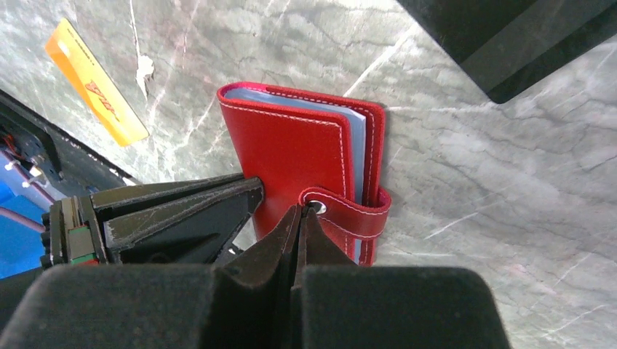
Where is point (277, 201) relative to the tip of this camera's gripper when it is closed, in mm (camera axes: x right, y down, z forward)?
(-15, -2, 30)

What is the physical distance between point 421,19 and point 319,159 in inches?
2.66

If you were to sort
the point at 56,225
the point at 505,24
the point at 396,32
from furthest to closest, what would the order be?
the point at 56,225 → the point at 396,32 → the point at 505,24

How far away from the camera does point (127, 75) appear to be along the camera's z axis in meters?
0.199

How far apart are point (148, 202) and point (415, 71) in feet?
0.450

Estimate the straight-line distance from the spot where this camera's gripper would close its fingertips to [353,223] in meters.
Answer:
0.024

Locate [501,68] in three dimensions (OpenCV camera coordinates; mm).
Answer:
(58, -32, 96)

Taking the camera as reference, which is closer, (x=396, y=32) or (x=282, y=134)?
(x=396, y=32)

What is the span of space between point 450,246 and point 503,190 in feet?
0.135

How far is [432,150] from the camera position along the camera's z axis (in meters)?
0.130

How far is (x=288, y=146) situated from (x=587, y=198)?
0.117m

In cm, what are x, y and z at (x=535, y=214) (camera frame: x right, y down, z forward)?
(8.8, 1.6, 12.4)

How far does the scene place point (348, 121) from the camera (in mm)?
125

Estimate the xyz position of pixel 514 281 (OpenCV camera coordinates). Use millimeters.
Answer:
(95, 51, 148)

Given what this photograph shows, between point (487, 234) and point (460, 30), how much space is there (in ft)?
0.295

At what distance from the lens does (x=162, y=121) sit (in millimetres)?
210

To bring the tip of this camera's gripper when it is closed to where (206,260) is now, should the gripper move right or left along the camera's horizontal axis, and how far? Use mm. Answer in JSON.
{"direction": "left", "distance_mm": 53}

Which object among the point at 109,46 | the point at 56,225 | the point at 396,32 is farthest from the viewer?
the point at 109,46

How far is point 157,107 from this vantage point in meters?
0.205

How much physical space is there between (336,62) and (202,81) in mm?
82

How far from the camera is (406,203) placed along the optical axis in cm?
15.1

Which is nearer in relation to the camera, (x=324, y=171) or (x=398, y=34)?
(x=398, y=34)

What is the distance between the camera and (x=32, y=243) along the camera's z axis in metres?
0.467

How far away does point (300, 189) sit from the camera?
16.1 centimetres

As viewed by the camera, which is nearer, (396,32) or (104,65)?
(396,32)

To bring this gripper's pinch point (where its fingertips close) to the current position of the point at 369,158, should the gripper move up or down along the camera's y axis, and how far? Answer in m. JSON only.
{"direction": "up", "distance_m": 0.025}

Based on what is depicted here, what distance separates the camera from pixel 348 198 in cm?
14.5
